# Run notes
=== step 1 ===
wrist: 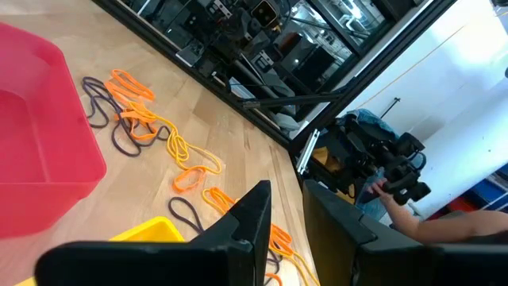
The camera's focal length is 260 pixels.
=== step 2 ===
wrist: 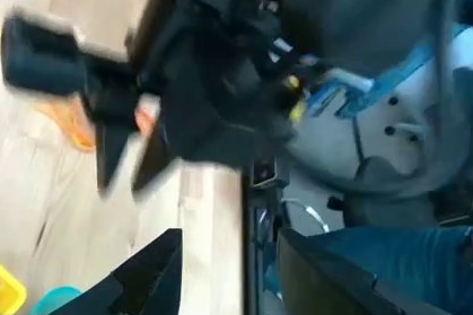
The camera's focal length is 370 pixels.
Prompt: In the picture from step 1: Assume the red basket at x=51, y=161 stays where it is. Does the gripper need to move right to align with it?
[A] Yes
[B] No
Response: B

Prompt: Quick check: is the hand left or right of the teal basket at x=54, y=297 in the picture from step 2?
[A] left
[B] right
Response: B

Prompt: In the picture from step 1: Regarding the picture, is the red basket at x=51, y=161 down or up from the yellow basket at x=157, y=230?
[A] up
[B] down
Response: A

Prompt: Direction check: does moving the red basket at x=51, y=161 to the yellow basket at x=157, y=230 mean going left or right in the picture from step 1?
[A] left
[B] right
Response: B

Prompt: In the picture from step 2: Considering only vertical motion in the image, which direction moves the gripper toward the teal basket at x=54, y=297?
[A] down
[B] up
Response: A

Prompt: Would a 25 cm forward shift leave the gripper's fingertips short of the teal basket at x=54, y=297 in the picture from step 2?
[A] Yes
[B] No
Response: B

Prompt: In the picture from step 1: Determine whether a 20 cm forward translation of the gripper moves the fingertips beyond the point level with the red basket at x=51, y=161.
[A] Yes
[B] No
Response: A

